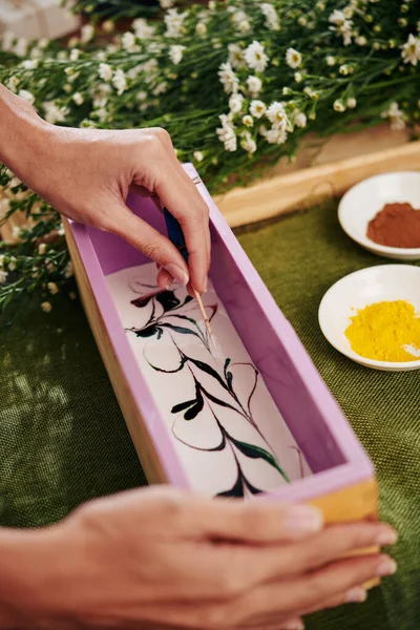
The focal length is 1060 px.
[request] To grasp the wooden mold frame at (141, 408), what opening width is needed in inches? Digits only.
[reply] 4.0
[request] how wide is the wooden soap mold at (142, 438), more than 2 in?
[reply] yes
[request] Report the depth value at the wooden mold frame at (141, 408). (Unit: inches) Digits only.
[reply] 20.2
